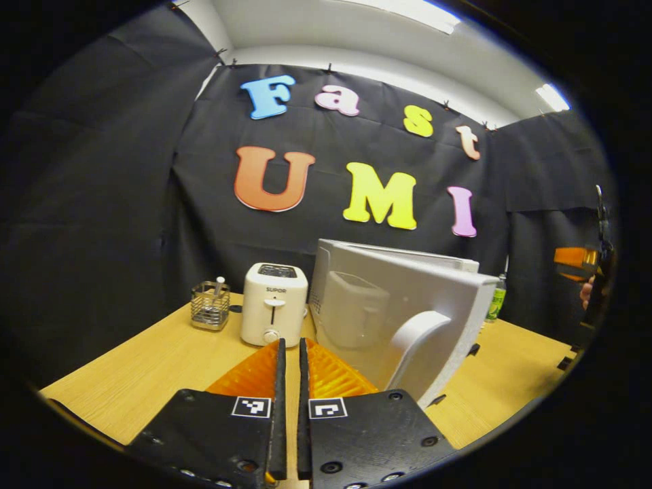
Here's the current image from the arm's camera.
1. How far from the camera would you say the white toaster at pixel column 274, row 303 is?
The depth is 34.9 cm.
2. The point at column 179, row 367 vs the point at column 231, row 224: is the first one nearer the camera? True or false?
true
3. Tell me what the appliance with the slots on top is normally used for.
Toasting bread
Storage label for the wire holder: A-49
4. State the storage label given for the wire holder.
A-49
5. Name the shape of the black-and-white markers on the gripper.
Square
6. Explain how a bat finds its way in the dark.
Many bats make high-pitched calls and listen for the echoes.
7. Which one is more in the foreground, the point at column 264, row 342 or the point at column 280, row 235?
The point at column 264, row 342 is nearer the lens.
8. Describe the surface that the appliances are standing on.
They are standing on a light wooden tabletop.
